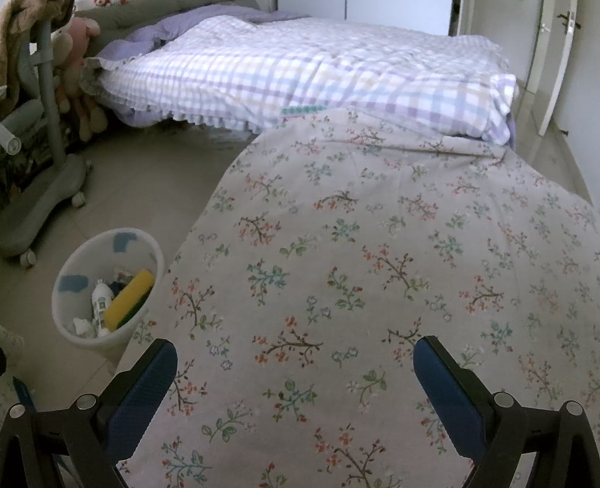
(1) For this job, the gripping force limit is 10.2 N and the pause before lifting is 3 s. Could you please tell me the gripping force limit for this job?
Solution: The gripping force limit is 10.2 N.
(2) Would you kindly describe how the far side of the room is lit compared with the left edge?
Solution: Brighter at the far side, darker at left
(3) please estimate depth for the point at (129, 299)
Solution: 28.0 centimeters
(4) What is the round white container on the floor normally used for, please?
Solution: Holding rubbish
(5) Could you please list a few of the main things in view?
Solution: Bed, floral fabric, bin, stuffed toy, gripper jaws
